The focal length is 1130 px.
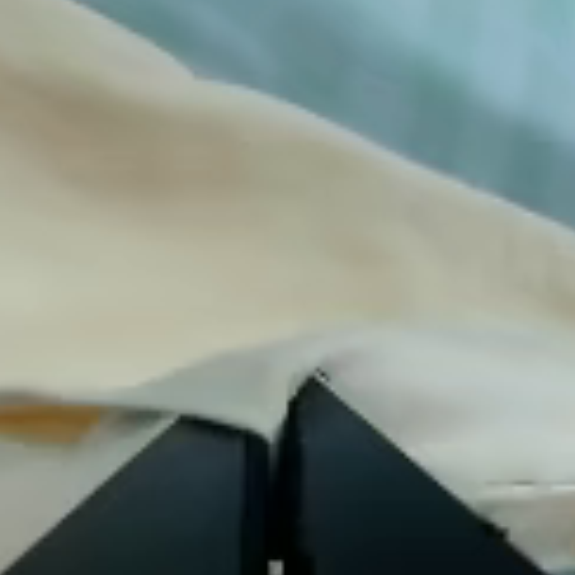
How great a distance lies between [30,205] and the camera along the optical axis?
0.299 metres

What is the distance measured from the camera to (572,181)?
54.0 centimetres

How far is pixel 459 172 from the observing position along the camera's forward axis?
46.4 centimetres

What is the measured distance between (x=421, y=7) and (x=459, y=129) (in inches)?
2.19

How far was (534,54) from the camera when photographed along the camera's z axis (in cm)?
49.9

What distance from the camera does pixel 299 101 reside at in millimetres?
382

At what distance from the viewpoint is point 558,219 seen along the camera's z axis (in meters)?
0.534

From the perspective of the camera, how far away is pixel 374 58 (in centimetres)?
41.1

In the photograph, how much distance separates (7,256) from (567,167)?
322 mm

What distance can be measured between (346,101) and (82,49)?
12.9 cm

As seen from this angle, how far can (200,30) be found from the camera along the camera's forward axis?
0.344 metres

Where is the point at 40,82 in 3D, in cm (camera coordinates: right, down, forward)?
(-6.4, -5.3, 29.0)

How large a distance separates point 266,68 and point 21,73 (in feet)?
0.341

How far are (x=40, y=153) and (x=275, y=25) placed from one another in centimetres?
10.7

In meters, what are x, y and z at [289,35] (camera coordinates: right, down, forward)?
(0.001, -0.084, 0.375)

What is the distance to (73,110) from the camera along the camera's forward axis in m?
0.300

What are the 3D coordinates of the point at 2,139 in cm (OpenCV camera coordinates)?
(-7.3, -3.8, 28.9)
